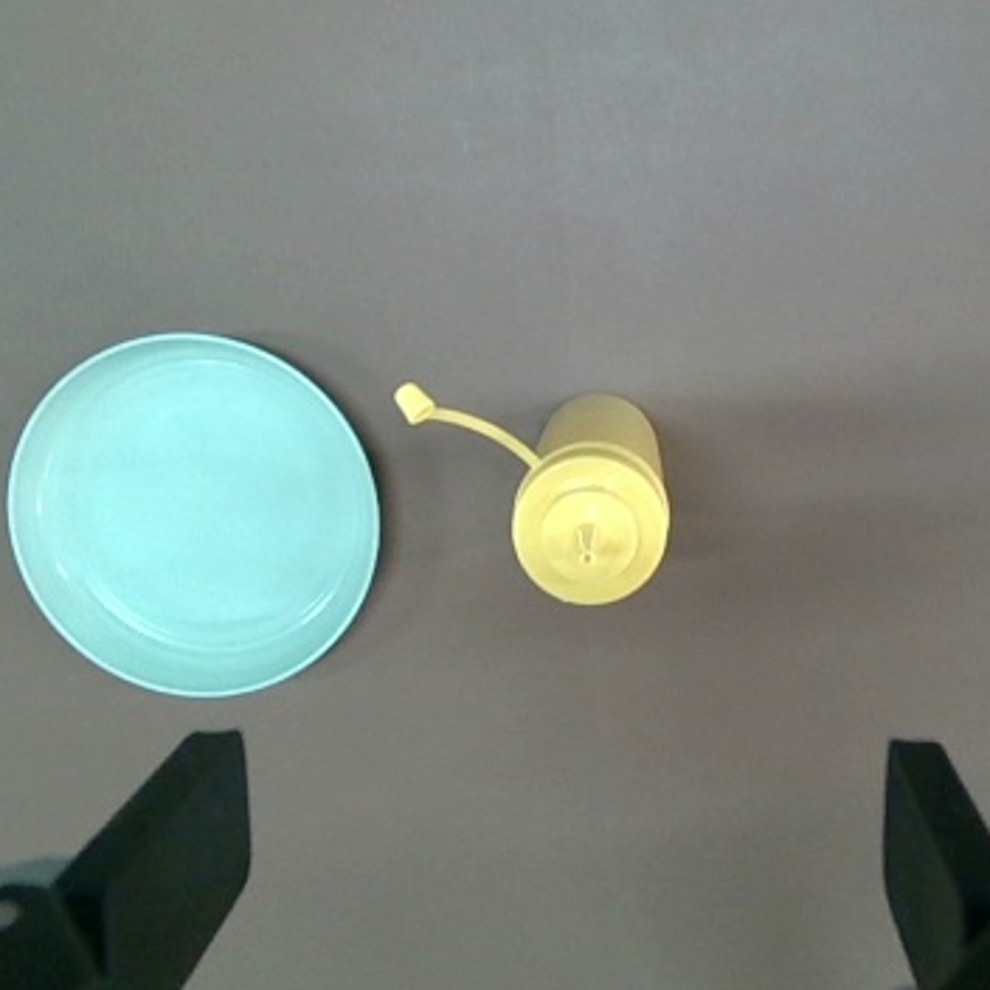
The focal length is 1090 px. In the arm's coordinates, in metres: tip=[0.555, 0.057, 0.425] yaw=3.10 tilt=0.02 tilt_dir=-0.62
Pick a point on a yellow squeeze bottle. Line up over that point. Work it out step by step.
Yellow squeeze bottle: pixel (589, 521)
Spot straight below the gripper: (629, 429)
Gap right in the picture ≈ -0.014 m
Gap up in the picture ≈ -0.026 m
Picture right, in the arm's axes = (cos(yaw), sin(yaw)) = (cos(3.10), sin(3.10)) = (-0.999, 0.042)
Picture up, in the arm's axes = (-sin(yaw), cos(yaw)) = (-0.042, -0.999)
Move = gap right × picture right + gap up × picture up = -0.014 × (-0.999, 0.042) + (-0.026) × (-0.042, -0.999) = (0.015, 0.025) m
Goal = tip + move = (0.555, 0.057) + (0.015, 0.025) = (0.570, 0.082) m
Length of the move = √(0.015² + 0.025²) = 0.029 m
Lined up already (within 0.02 m)? 0.029 ≥ 0.02, so no
